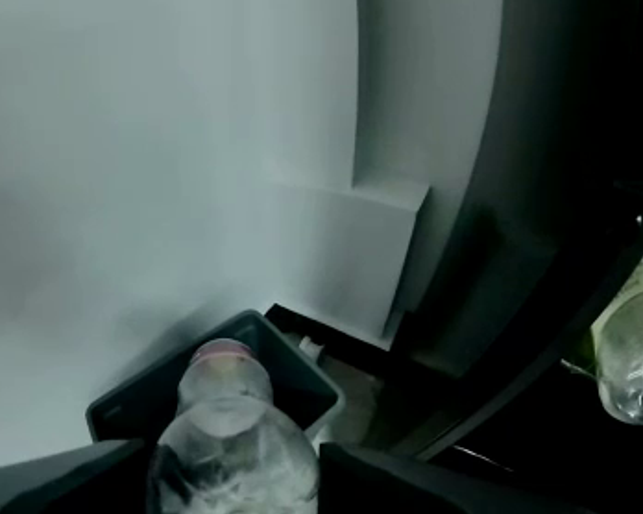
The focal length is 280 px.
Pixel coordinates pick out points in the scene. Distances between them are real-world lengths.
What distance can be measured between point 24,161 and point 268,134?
0.348 m

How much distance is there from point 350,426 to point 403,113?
1.861ft

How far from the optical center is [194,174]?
0.340 metres

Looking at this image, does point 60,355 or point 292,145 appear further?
point 292,145

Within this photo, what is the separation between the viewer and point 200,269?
39.5 cm

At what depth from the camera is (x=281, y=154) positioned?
1.490 feet

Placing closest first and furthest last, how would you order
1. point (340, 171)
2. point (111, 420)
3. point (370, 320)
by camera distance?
1. point (111, 420)
2. point (340, 171)
3. point (370, 320)

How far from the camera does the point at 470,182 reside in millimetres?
433

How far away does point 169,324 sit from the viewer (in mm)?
355

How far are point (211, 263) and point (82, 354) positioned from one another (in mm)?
234

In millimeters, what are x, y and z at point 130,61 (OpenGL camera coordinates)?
(-172, 210, -218)

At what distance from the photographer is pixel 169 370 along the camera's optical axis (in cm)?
30.6

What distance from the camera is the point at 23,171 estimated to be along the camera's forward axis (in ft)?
0.489

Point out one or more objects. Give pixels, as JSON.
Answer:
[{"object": "dark fridge", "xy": [605, 89]}]

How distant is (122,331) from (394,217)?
0.408 metres

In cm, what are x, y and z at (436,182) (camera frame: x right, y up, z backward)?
(18.7, 12.1, -46.4)

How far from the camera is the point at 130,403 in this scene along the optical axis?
0.877 ft
